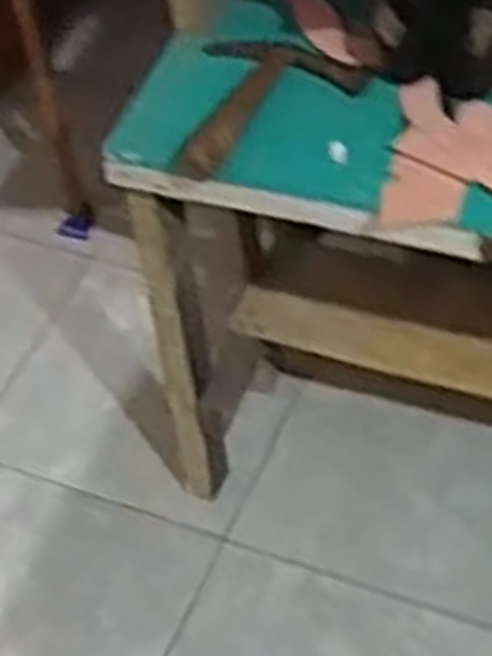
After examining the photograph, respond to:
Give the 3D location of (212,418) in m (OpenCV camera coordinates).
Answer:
(-0.042, 0.116, 1.584)

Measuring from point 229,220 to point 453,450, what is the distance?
0.438 m

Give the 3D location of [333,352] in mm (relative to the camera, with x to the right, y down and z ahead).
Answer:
(114, 32, 1605)

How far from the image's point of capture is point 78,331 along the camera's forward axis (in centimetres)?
194.0

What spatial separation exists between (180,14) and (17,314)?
768 millimetres

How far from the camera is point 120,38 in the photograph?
2.354 meters

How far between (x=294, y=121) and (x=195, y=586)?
2.187ft

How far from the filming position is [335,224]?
1.190 metres

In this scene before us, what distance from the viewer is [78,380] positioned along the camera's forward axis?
187.1 cm

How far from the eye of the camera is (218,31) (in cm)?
136.2

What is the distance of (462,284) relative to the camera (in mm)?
1537

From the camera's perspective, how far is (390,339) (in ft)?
5.184

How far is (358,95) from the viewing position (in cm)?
126.8

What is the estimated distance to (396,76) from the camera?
50.20 inches

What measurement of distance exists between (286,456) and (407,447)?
0.166 metres

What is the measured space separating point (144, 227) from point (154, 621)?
1.738 ft

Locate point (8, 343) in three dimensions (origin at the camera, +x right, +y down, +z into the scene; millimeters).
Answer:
(-367, 24, 1935)
